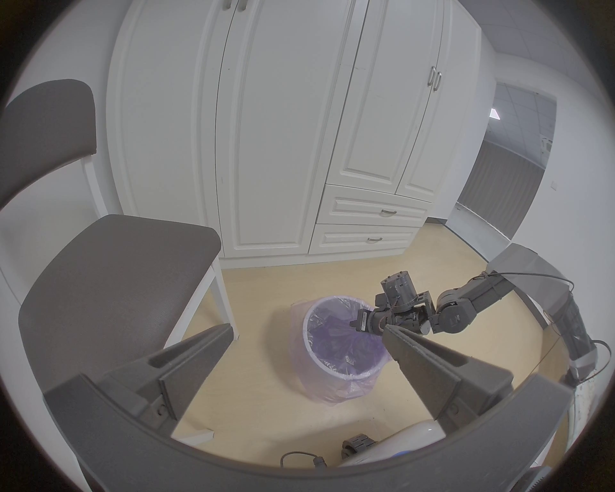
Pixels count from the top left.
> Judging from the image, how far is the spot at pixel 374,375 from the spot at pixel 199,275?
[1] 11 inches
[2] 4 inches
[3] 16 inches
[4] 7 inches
[3] 16 inches
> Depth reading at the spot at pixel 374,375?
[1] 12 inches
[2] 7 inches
[1] 12 inches
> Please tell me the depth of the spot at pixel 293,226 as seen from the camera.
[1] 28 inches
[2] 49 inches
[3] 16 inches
[1] 28 inches
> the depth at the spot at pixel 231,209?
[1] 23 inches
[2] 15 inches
[1] 23 inches
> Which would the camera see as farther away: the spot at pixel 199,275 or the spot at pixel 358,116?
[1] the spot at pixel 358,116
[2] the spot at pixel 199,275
[1] the spot at pixel 358,116
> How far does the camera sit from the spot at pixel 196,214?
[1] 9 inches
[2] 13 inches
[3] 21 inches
[3] 21 inches
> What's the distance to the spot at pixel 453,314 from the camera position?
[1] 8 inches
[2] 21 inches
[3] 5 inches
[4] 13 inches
[1] 8 inches
